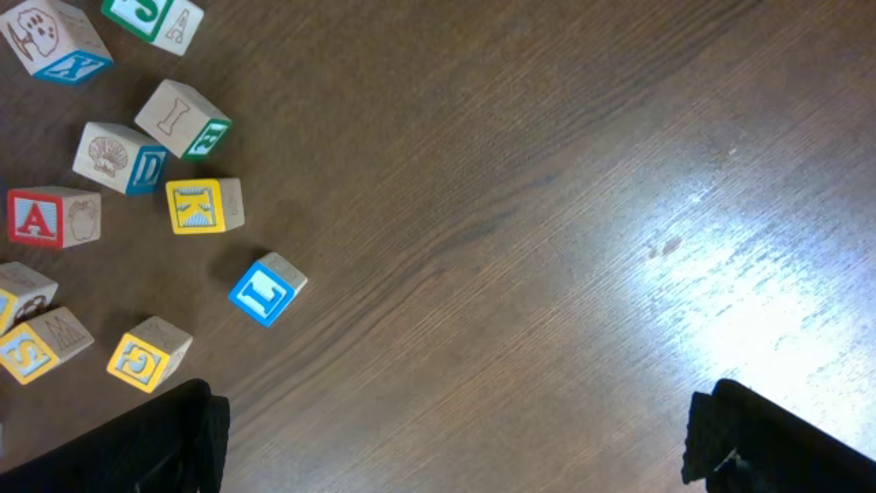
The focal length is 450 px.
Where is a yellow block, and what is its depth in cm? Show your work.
Pixel: (138, 363)
Opposite edges: (115, 351), (161, 375)
Span in pixels = √((161 − 115)² + (375 − 351)²) = 52 px
True span ≈ 3.1 cm
Distance from the camera = focal length × true span ÷ span in pixels = 450 × 3.1 ÷ 52 = 26.8 cm
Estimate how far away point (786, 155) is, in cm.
29.0
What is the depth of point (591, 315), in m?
0.308
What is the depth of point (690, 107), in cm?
28.3
